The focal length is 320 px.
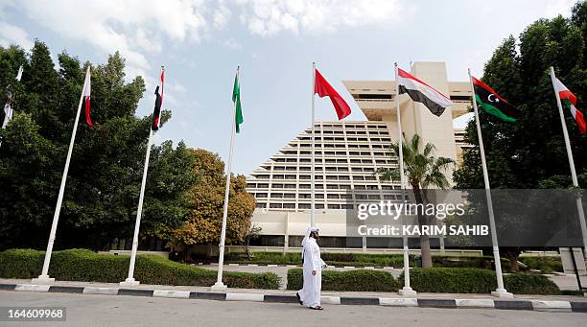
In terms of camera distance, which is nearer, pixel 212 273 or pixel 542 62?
pixel 212 273

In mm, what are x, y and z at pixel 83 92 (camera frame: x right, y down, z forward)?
(-6499, -2201, 9773)

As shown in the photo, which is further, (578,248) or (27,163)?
(578,248)

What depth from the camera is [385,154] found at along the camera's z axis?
5731cm

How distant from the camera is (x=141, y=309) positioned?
5.64m

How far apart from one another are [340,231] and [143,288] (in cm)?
2581

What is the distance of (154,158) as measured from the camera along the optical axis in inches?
473

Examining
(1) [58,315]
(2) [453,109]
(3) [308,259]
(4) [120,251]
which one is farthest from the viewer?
(2) [453,109]

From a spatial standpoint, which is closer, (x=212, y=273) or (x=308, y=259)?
(x=308, y=259)

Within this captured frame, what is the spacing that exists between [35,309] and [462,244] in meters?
24.0

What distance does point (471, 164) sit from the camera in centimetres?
1380

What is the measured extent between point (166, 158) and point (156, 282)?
480 cm

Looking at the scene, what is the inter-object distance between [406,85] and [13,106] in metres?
12.7

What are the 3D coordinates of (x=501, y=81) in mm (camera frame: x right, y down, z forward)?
(7896, -3137, 11984)

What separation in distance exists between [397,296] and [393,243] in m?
25.8

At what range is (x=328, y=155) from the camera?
56625 mm

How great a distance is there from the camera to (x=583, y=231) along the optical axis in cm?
859

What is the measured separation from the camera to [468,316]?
5.80 m

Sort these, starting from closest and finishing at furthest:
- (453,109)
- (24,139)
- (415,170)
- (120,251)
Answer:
(24,139) → (415,170) → (120,251) → (453,109)

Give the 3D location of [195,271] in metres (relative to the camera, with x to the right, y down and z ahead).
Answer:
(-2.85, 3.14, 9.14)

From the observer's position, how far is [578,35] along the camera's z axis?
10289mm

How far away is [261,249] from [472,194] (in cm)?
2151

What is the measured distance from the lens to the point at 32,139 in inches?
356
